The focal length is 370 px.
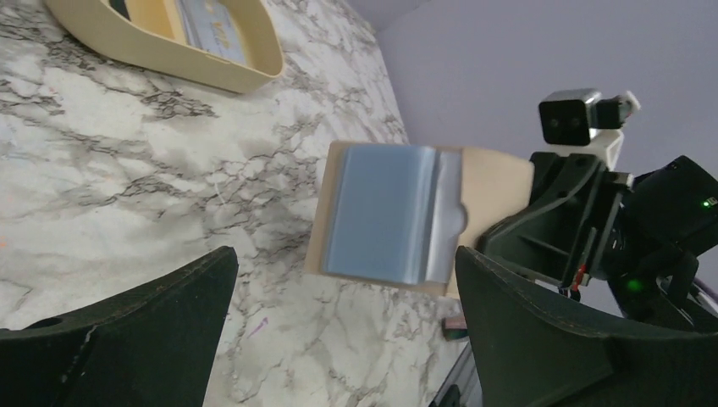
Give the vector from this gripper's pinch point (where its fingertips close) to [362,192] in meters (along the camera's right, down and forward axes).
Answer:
(0.007, -0.028, 0.087)

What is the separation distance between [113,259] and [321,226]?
123mm

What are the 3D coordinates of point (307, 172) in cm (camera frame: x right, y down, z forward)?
(-6.3, -4.1, 42.4)

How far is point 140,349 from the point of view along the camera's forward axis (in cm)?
8.3

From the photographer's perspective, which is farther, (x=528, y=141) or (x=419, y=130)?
(x=419, y=130)

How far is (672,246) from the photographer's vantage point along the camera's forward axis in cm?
30.2

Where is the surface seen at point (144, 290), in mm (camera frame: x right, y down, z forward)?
(-58, 22, 96)

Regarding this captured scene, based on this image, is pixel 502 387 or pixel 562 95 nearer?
pixel 502 387

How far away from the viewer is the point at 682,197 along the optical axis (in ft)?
0.947

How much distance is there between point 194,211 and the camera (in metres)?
0.272

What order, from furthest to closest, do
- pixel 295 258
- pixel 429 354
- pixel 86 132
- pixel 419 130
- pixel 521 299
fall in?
pixel 419 130 → pixel 429 354 → pixel 295 258 → pixel 86 132 → pixel 521 299

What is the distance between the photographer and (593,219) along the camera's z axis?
275 millimetres

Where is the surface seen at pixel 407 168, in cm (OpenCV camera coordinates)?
(2.8, -2.5, 23.2)

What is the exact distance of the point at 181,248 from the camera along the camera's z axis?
0.254 m

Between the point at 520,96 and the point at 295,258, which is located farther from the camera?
the point at 520,96

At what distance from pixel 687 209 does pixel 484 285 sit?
28.0 centimetres

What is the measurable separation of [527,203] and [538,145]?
1.777 ft

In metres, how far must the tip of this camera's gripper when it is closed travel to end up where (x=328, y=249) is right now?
0.087

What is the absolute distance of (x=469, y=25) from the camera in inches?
31.26

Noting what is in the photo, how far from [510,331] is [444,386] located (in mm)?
553

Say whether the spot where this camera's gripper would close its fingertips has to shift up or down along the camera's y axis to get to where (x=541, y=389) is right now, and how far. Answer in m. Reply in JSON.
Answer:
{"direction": "down", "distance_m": 0.021}

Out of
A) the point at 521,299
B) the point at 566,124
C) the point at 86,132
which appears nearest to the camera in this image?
the point at 521,299

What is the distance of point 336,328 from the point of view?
0.381m

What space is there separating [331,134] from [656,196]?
364 mm

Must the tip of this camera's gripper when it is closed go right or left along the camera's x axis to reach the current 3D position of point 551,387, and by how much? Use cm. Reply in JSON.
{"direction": "right", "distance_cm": 4.6}

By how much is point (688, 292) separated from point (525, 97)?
0.525 meters

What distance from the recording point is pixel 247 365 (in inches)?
10.67
